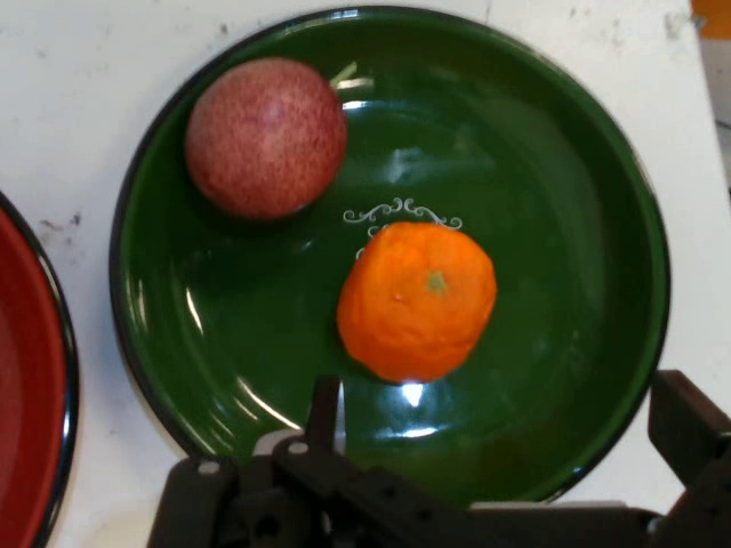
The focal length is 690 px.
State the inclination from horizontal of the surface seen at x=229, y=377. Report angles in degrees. Roughly 31°.
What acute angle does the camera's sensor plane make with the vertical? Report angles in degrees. Roughly 72°.
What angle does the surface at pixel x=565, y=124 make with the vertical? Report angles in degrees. Roughly 36°.
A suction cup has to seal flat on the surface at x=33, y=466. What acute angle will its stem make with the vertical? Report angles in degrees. Roughly 51°.
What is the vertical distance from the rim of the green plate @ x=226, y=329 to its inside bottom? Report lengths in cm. Roughly 2.9 cm.
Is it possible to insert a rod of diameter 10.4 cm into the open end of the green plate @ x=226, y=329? Yes.
